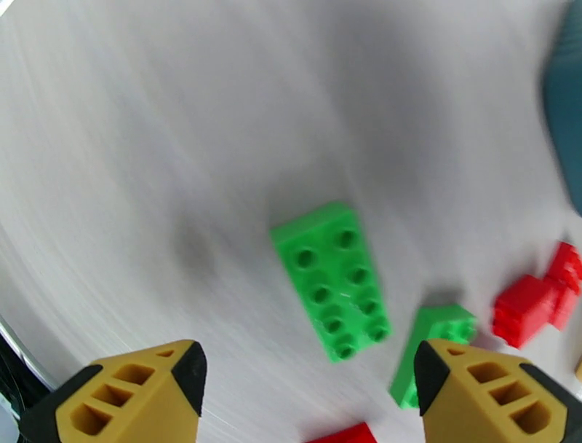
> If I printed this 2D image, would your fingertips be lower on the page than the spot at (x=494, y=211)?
Yes.
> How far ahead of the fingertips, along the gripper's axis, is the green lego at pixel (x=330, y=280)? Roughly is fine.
30 millimeters in the pointing direction.
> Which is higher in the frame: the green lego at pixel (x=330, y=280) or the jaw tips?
In the frame, the green lego at pixel (x=330, y=280) appears higher than the jaw tips.
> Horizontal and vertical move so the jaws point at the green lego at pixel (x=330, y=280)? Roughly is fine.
Roughly 9 millimeters to the right and 12 millimeters up.
